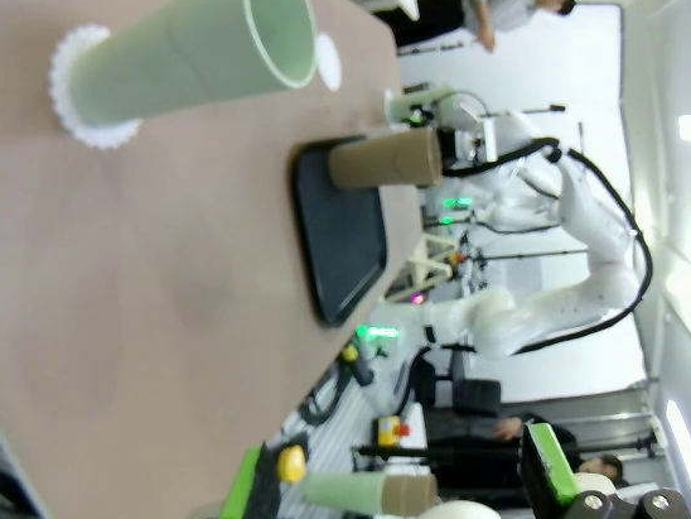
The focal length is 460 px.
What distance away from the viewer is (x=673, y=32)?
238.1 cm

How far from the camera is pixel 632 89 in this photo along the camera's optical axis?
3.073 m

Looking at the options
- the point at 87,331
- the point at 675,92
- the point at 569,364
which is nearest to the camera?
the point at 87,331

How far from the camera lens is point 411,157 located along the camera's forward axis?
0.554 metres

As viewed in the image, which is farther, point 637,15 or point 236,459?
point 637,15

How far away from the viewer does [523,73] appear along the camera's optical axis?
3307 millimetres

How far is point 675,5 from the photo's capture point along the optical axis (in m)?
2.235

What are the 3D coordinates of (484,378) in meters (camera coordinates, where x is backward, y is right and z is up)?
(-3.983, 1.282, -1.083)

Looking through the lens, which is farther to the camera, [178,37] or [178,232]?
[178,232]

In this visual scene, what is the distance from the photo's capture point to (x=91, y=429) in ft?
0.925

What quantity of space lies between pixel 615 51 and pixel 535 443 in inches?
161.12

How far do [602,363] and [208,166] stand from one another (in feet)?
14.177

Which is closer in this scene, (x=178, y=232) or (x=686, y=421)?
(x=178, y=232)

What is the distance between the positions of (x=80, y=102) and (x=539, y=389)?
4.358 m

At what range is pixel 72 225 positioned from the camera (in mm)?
284

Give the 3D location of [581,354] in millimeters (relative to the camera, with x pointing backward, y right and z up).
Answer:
(-3791, 2187, -858)

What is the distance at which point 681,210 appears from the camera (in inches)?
113.13

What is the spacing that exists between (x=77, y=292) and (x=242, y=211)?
0.222 metres

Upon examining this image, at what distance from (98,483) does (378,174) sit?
1.555 feet

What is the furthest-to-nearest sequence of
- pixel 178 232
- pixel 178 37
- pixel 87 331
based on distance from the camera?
1. pixel 178 232
2. pixel 87 331
3. pixel 178 37

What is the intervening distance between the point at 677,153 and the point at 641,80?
0.709 metres

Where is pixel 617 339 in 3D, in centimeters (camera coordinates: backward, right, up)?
(-371.1, 253.2, -71.8)

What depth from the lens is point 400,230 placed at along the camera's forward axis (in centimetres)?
100.5
